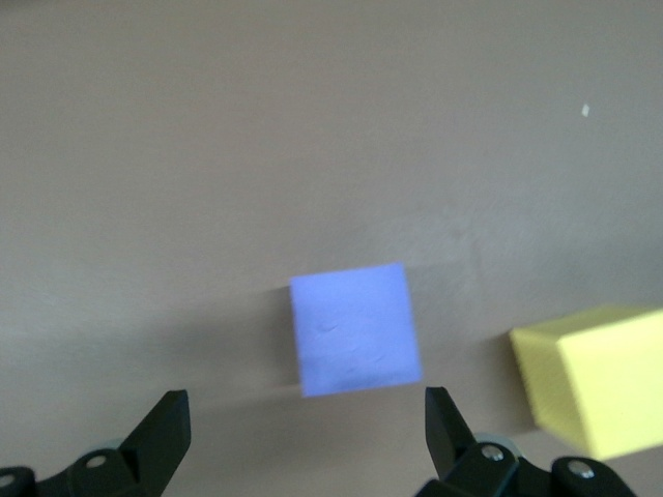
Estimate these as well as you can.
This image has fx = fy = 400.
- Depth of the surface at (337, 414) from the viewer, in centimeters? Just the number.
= 25.4
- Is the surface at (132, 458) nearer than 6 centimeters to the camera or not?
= no
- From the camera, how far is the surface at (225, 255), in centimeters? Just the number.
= 26.7
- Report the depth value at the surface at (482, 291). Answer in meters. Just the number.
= 0.261
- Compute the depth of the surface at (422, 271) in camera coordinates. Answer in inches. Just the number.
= 10.4
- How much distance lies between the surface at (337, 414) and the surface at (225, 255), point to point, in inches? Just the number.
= 5.0
